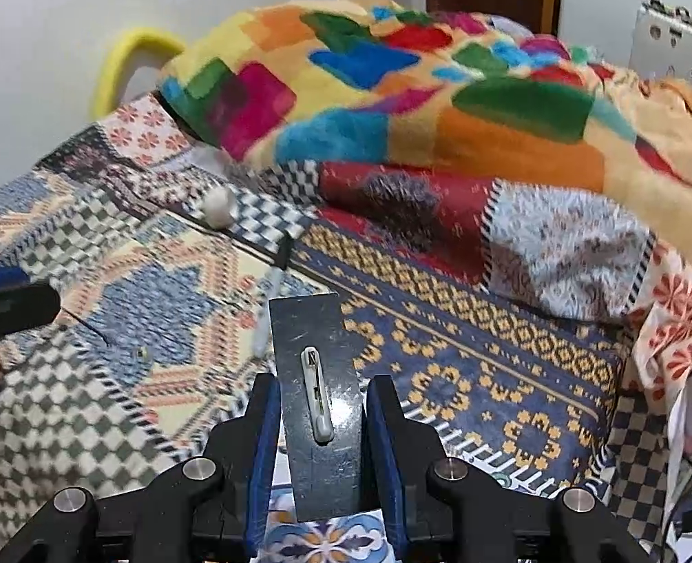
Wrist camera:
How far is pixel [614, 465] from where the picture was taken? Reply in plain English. The distance from the camera to pixel [614, 465] comes out to 26.3 cm.
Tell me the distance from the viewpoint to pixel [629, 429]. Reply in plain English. The range from the camera to pixel [629, 429] is 27.1 cm.
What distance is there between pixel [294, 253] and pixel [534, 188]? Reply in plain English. The direct distance between pixel [294, 253] and pixel [534, 188] works out to 23.4 cm.
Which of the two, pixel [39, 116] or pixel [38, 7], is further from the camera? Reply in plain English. For pixel [39, 116] versus pixel [38, 7], the deeper object is pixel [39, 116].
